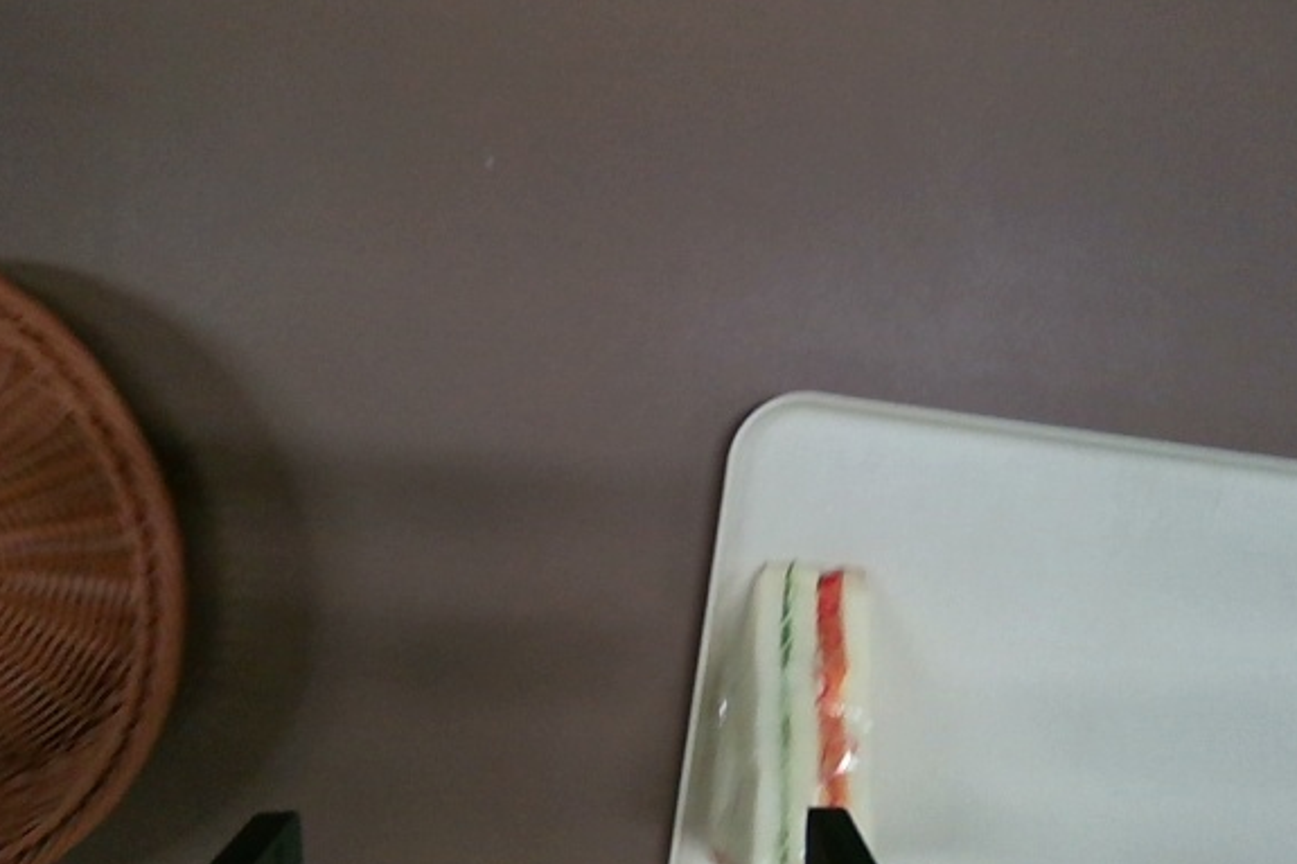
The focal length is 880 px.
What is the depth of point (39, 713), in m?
0.399
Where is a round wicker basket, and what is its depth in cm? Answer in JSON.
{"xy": [39, 601], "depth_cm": 39.9}
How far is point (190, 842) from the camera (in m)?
0.420
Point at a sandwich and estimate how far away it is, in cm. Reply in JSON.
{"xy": [792, 725], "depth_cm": 35.4}
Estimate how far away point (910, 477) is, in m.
0.406
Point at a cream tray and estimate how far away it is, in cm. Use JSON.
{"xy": [1126, 668], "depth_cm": 41.4}
